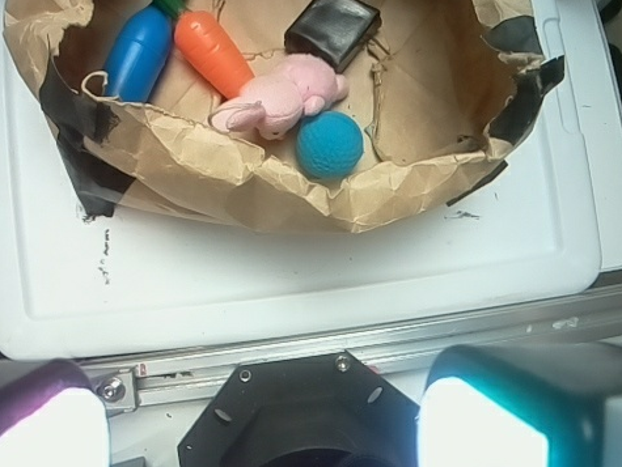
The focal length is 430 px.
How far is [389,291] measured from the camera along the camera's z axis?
297mm

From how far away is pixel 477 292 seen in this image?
306 millimetres

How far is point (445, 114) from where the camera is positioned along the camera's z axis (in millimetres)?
298

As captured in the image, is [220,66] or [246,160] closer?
[246,160]

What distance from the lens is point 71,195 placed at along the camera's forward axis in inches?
10.63

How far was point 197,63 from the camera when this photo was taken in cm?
26.3

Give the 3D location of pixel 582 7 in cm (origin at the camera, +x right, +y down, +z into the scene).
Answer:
(19.9, -16.5, 31.9)

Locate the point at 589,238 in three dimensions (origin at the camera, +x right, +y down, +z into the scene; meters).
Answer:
(0.197, 0.004, 0.319)

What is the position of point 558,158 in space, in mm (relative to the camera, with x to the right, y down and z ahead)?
(174, -52, 319)

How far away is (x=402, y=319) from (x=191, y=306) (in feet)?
0.461

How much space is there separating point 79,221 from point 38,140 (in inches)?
2.51

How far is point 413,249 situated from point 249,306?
4.57 inches

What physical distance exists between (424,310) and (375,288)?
1.46 inches

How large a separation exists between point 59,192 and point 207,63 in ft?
0.430

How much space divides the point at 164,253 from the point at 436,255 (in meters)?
0.183

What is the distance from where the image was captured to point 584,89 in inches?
12.72

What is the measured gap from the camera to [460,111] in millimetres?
298

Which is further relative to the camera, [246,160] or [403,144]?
[403,144]

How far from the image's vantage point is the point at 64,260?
26.7 centimetres

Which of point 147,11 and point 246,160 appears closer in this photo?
point 246,160

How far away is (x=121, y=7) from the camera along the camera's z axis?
28.2cm
